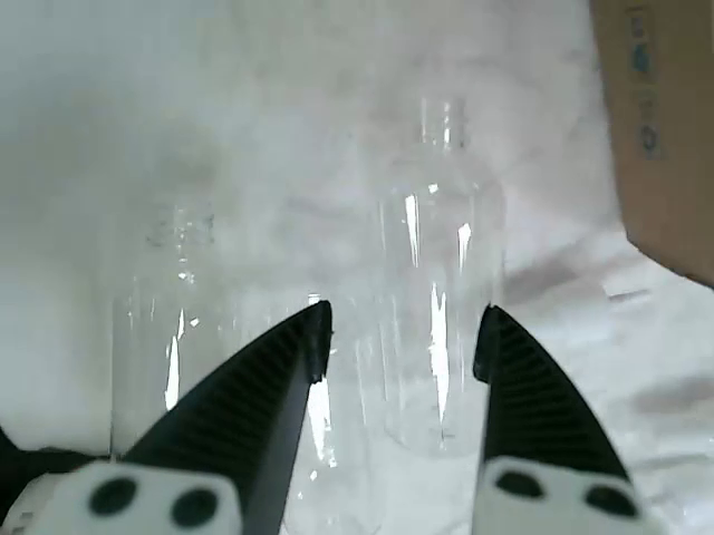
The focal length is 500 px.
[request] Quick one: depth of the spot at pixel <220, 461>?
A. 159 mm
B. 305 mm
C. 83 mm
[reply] C.
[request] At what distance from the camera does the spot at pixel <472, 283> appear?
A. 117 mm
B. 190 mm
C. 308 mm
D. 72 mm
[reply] B.
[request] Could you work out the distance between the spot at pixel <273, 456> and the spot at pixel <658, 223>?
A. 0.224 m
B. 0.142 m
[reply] B.
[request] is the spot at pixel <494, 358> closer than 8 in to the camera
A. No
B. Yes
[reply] B.
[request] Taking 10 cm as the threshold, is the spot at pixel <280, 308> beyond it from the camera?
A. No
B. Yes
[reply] B.
